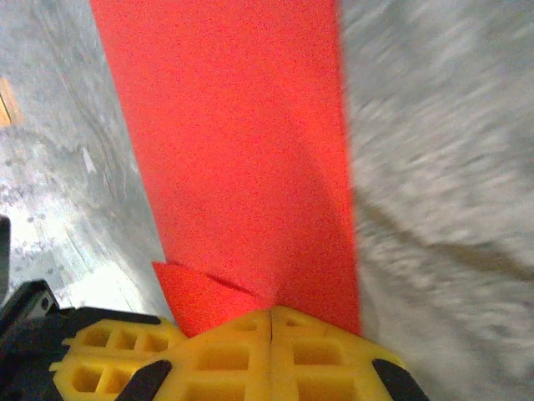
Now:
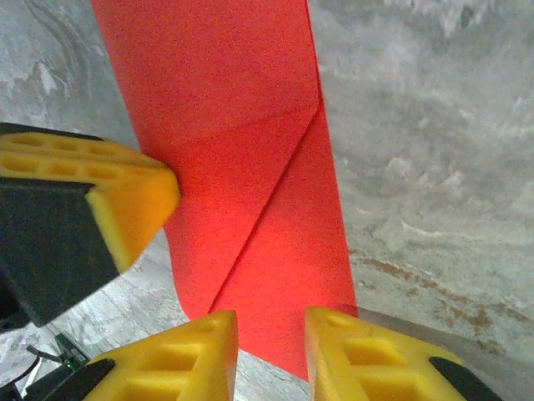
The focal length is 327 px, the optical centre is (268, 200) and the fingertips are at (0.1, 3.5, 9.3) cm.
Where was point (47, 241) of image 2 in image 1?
out of view
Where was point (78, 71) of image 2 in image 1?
[115, 172]
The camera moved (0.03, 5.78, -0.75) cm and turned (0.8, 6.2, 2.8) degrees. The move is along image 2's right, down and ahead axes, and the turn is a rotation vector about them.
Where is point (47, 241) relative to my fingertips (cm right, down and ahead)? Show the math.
Same point in image 1: out of view, so can't triangulate
Depth by eye ≈ 10.1 cm
Right of the camera = (x - centre x) * depth / focal length = (47 - 268) * 10.1 / 327 = -6.8 cm
Down from the camera = (y - centre y) * depth / focal length = (241 - 200) * 10.1 / 327 = 1.3 cm
Offset = (right, down, depth) - fingertips = (-6.8, 1.3, 10.1) - (0.1, 3.5, 9.3) = (-6.9, -2.2, 0.8) cm
If I closed now, would that point be between the fingertips? no
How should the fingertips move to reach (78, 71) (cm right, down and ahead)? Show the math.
Same point in image 1: (115, 172)
Lens distortion: small
Corrected for the turn = (115, 172) rotated by (-0.8, -6.2, -2.8) degrees = (68, 184)
Disparity in y = 184 - 71 = 113 px
Pixels from centre = 184 - 200 = -16 px
Depth = (focal length * move down - pixels from centre * move ahead) / disparity = (327 * 5.78 - (-16) * (-0.75)) / 113 = (1890.06 - 12) / 113 = 1878.06 / 113 = 16.6 cm
Right of the camera ≈ -9.7 cm
Down from the camera ≈ -6.7 cm
Offset = (right, down, depth) - fingertips = (-9.7, -6.7, 16.6) - (0.1, 3.5, 9.3) = (-9.8, -10.2, 7.3) cm
If I closed now, would that point be between the fingertips? no
